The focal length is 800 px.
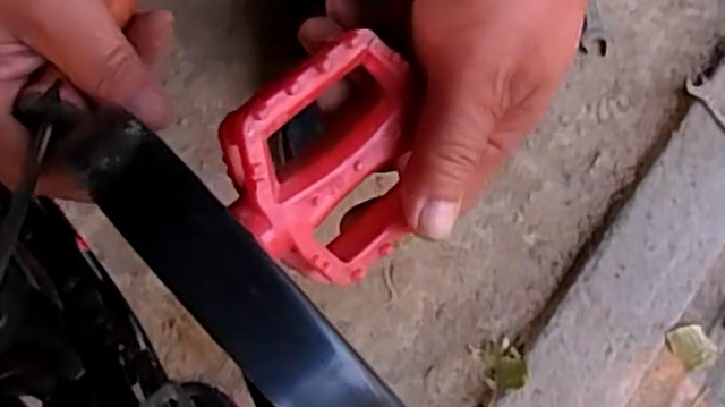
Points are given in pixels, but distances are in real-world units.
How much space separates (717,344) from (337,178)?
72.3 centimetres

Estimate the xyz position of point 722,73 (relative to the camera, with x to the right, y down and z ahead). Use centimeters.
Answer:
(42.0, -15.2, 94.9)

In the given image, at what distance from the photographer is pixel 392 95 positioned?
0.279 m

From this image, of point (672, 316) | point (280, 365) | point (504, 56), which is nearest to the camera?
point (280, 365)

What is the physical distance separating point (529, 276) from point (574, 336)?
83 mm

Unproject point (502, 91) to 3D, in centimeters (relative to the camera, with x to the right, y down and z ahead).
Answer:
(4.6, -3.7, 26.5)

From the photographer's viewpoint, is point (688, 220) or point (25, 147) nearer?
point (25, 147)

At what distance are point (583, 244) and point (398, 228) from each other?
65.7cm

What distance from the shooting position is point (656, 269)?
876mm

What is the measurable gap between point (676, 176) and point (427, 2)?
717 mm

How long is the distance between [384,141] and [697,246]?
2.331 feet

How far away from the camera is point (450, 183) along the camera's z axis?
0.889 ft

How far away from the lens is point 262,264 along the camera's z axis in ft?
0.634

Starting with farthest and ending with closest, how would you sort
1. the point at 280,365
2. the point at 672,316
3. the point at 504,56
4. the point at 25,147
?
the point at 672,316 → the point at 25,147 → the point at 504,56 → the point at 280,365

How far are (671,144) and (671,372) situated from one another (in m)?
0.254

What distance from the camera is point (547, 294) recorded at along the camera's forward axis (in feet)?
2.866

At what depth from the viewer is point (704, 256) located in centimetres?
88.5

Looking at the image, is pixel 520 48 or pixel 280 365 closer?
pixel 280 365

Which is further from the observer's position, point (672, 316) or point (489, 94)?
point (672, 316)

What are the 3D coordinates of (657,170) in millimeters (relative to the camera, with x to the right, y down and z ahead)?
(330, -37, 905)

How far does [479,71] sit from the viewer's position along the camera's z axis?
257 mm

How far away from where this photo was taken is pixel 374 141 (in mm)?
274

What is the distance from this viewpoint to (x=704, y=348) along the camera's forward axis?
2.809 ft
